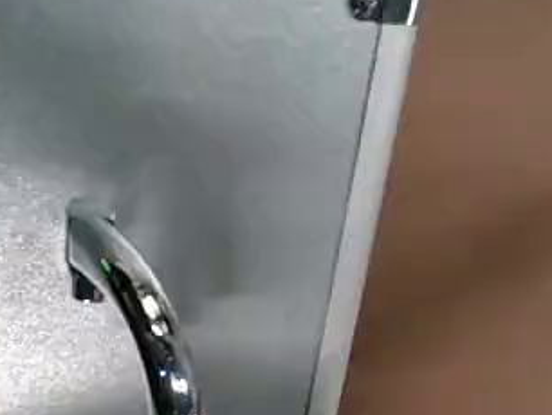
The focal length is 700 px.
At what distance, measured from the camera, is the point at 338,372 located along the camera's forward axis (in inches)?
8.07

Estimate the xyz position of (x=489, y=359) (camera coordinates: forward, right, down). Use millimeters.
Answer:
(447, 134, 97)

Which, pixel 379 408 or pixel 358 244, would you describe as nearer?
pixel 358 244

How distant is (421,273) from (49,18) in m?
0.297

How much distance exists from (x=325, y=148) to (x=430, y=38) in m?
0.195

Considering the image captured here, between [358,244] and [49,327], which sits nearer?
[49,327]

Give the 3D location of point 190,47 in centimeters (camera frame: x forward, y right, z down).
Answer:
(15.7, -1.9, -3.5)

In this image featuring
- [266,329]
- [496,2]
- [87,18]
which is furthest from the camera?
[496,2]

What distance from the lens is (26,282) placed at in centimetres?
16.1

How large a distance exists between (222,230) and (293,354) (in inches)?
1.80

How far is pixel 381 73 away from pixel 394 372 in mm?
286

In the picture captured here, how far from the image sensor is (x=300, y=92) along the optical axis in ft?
0.556

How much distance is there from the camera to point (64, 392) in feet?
0.575

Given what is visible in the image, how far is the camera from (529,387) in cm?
47.0

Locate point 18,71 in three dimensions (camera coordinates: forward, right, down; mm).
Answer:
(146, -54, -29)

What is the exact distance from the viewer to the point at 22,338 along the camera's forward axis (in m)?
0.166

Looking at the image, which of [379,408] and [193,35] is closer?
[193,35]

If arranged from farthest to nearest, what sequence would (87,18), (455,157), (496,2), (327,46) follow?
(455,157) → (496,2) → (327,46) → (87,18)

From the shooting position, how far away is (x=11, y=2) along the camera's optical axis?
14.1 cm

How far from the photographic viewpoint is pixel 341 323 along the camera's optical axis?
7.82 inches

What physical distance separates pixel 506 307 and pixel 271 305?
28.6 cm

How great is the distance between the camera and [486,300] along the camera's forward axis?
426 mm

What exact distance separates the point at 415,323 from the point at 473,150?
10.5 cm
